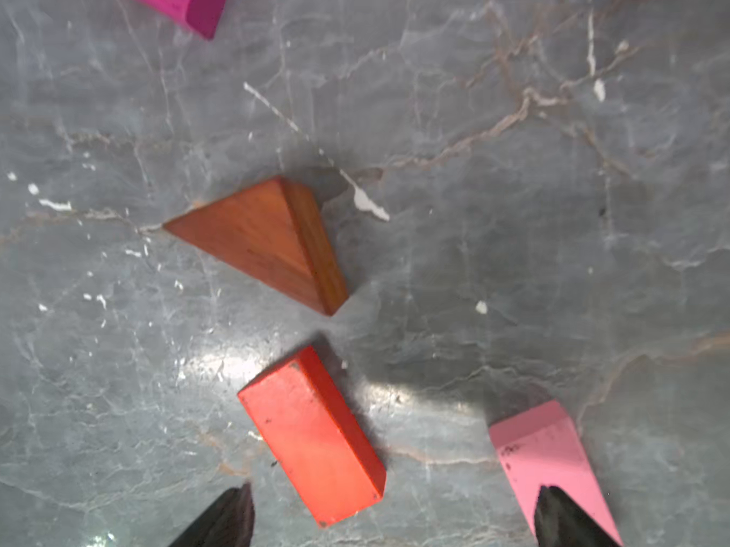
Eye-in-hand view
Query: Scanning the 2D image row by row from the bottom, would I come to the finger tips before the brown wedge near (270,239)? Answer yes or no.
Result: Yes.
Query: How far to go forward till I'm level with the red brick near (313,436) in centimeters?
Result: 3.7
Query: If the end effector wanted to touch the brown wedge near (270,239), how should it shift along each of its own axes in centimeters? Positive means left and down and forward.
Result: [3.8, -5.4, 4.1]
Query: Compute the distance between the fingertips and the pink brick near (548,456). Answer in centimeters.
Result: 6.3
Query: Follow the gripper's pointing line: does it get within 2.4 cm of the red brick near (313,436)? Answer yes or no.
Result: No.
